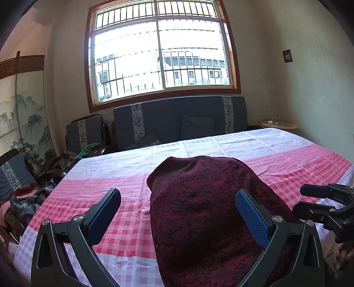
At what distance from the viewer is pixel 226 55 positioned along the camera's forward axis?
1.531m

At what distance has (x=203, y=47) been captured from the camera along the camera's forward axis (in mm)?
1547

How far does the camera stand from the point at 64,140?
5.114 ft

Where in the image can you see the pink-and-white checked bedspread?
(123, 227)

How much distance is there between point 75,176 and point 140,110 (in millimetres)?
1119

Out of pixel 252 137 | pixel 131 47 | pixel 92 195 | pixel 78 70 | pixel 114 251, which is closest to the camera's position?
pixel 114 251

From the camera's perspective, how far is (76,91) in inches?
53.85

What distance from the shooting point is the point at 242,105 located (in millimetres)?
1495

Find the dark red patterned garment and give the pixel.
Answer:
(206,205)

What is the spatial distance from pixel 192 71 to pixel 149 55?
657 mm

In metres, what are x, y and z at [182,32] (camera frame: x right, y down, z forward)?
(0.068, -1.677, 1.416)

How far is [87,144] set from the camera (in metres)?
1.408

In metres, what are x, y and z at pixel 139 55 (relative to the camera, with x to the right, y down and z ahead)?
(-0.522, -1.303, 1.517)

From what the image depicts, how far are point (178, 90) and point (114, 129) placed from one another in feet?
3.042

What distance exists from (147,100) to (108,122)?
1.855 feet

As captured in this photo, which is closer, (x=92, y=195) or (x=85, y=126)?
(x=92, y=195)

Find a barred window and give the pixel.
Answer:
[159, 55]

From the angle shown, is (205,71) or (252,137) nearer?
(252,137)

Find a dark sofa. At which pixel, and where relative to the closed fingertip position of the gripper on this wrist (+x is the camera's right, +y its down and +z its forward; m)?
[177,119], offset (-0.001, -0.354, 1.324)

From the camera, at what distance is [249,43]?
1374 mm

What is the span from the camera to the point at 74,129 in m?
1.373
